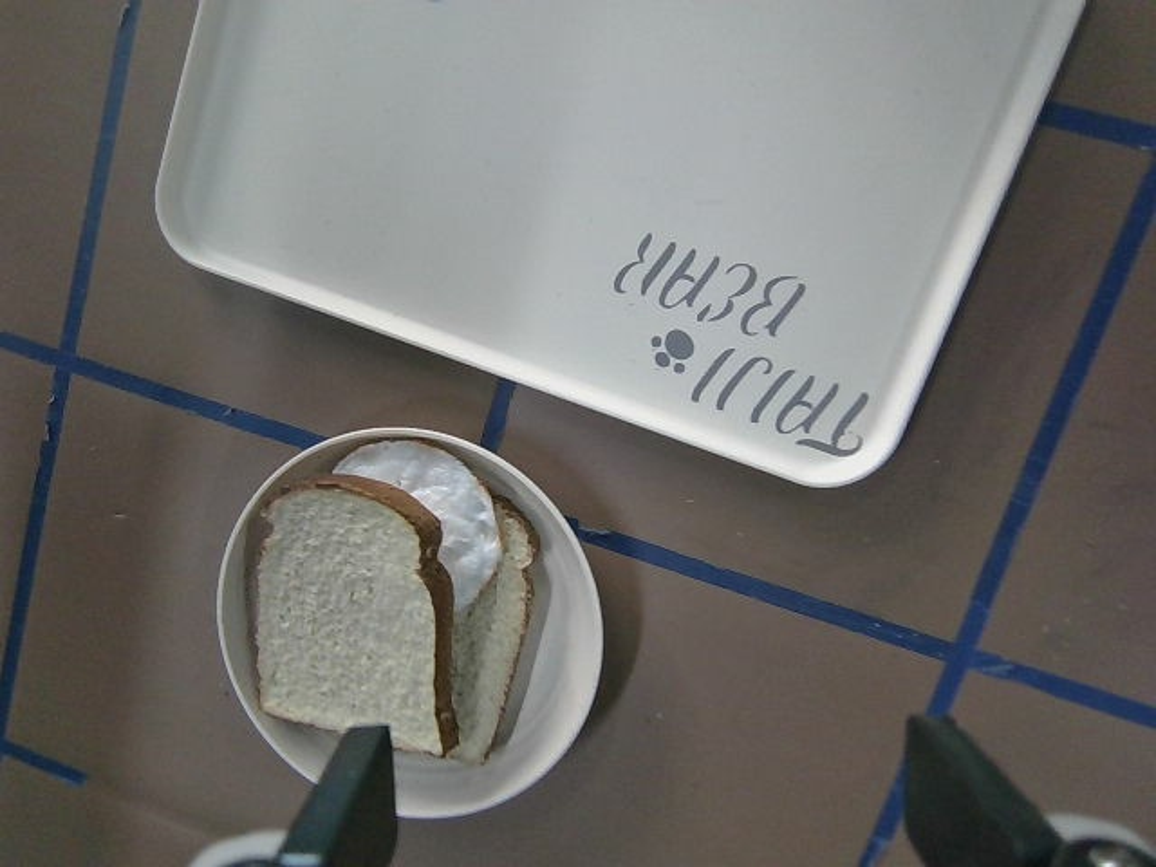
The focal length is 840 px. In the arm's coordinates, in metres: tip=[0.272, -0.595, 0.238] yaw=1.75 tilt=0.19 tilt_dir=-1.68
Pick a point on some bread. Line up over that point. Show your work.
Bread: pixel (354, 591)
Going straight down, the gripper lands at: (702, 524)
Offset right in the image ≈ -0.160 m
Offset up in the image ≈ -0.027 m
Image right, in the arm's axes = (cos(yaw), sin(yaw)) = (cos(1.75), sin(1.75)) = (-0.178, 0.984)
Image up, in the arm's axes = (-sin(yaw), cos(yaw)) = (-0.984, -0.178)
Move = offset right × image right + offset up × image up = -0.160 × (-0.178, 0.984) + (-0.027) × (-0.984, -0.178) = (0.055, -0.153) m
Target = tip + move = (0.272, -0.595) + (0.055, -0.153) = (0.327, -0.748) m
Length of the move = √(0.055² + (-0.153)²) = 0.163 m
Lined up before the move (within 0.02 m)? 0.163 ≥ 0.02, so no
